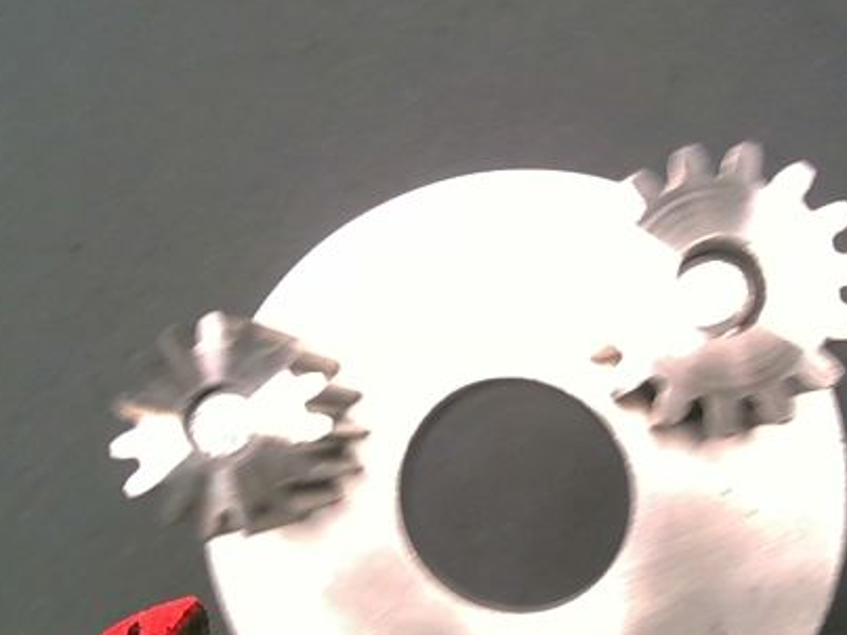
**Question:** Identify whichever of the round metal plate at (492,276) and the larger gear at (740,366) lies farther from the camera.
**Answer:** round metal plate

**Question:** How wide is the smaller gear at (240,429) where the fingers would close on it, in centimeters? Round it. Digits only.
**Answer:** 4

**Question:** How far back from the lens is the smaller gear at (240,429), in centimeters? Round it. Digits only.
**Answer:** 15

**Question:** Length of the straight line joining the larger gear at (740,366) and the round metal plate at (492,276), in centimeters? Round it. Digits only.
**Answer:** 6

